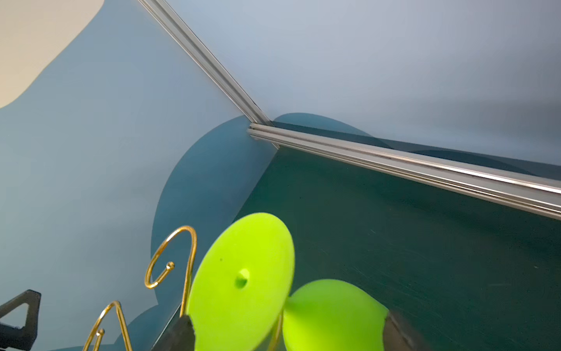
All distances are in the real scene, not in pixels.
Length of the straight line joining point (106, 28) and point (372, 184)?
Looks like 24.1 inches.

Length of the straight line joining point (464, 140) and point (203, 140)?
Looks like 22.6 inches.

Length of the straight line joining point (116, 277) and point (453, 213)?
Looks like 29.2 inches.

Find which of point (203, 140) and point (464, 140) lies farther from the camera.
It's point (203, 140).

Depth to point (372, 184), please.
It's roughly 20.7 inches from the lens.

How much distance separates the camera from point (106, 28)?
Approximately 21.0 inches.

